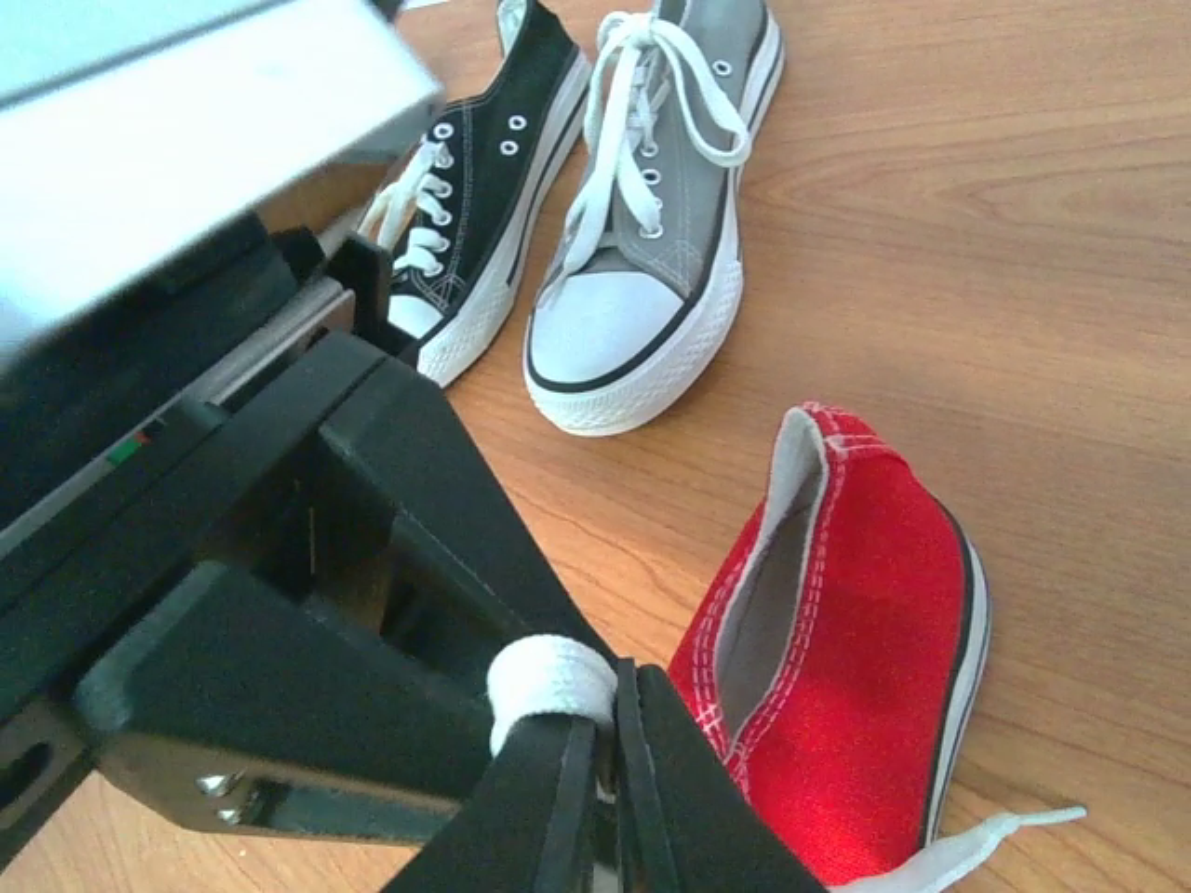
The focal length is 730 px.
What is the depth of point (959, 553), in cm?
18.6
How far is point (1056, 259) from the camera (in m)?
0.25
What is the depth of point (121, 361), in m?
0.09
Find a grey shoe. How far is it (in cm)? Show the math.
Location: (641, 242)
Edges: (577, 195), (739, 234)
Span in the image = √((739 − 577)² + (234 − 195)²) = 167 px
True span ≈ 6.7 cm
Distance = focal length × true span / span in the image = 730 × 6.7 / 167 = 29.3 cm
